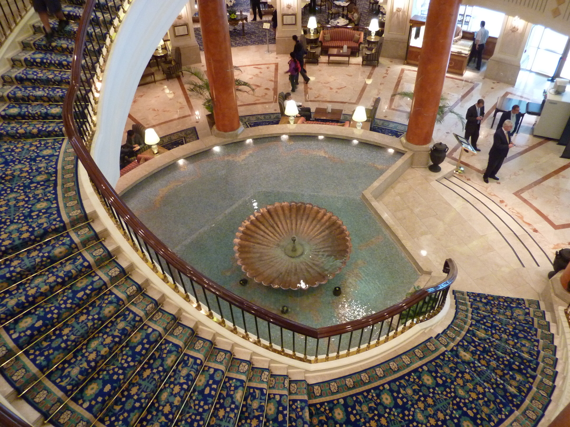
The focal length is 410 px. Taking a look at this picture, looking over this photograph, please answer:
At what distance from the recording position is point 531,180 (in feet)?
24.9

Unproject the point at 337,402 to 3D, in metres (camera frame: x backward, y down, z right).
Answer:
(-3.71, 1.72, 0.47)

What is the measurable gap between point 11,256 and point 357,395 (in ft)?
10.5

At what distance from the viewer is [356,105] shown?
1005 centimetres

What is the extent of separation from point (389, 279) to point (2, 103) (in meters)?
5.21

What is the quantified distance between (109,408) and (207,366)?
83 centimetres

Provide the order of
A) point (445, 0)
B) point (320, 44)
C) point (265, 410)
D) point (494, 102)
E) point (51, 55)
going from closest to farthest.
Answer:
point (265, 410), point (51, 55), point (445, 0), point (494, 102), point (320, 44)

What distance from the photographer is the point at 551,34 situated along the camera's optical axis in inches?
456

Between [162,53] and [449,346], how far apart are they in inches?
423

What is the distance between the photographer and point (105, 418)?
9.29 feet

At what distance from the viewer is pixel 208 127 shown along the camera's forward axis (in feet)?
30.7

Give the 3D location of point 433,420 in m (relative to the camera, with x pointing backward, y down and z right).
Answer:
(-3.45, 1.75, 1.26)

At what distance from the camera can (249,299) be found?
526cm

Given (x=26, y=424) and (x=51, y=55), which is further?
(x=51, y=55)

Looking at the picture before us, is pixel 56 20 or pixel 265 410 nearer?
pixel 265 410

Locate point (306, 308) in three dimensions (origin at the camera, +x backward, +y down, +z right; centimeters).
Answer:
(-518, 120, 27)

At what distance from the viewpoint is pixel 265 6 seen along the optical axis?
54.6ft

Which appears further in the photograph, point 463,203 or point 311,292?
point 463,203

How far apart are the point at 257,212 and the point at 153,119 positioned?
5.22 metres

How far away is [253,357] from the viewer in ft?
12.5

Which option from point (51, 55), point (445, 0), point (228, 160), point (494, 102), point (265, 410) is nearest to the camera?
point (265, 410)

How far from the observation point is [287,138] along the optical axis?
827 cm

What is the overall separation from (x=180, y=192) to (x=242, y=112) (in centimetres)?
368
